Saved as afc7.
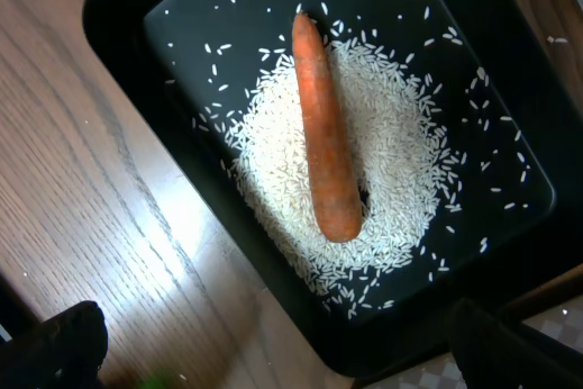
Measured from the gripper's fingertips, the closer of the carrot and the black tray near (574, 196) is the carrot.
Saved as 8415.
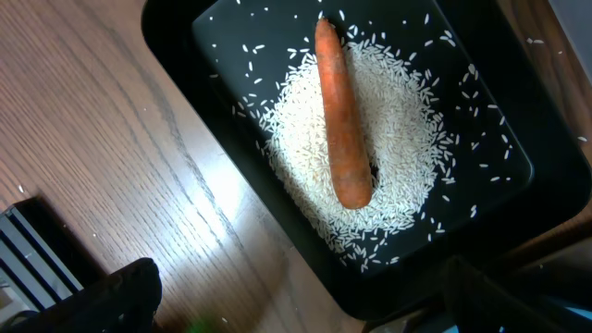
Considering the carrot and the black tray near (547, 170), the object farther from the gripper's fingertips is the black tray.
